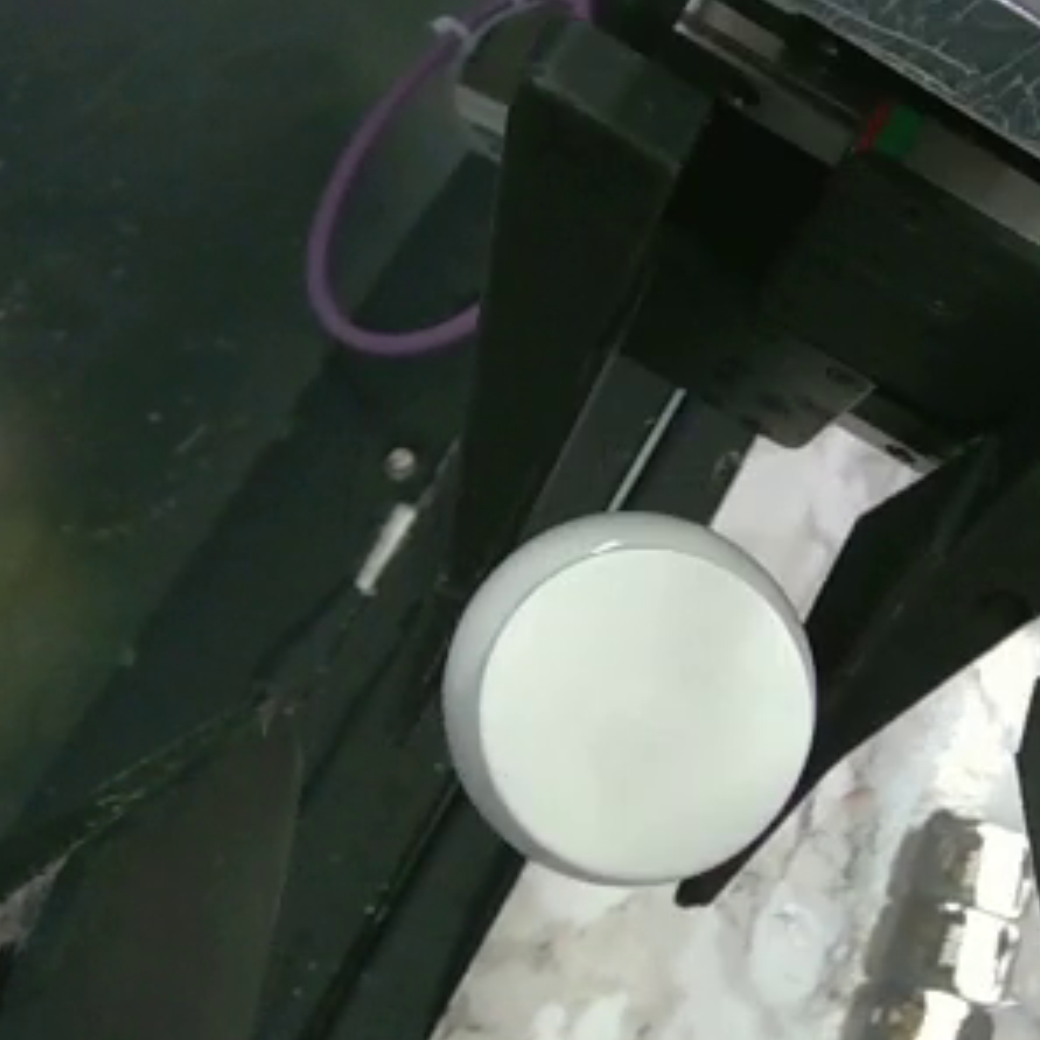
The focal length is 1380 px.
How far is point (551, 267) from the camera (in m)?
0.174
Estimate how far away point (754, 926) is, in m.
0.467
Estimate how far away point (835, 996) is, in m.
0.461
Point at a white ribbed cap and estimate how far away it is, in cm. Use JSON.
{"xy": [625, 698], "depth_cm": 15.6}
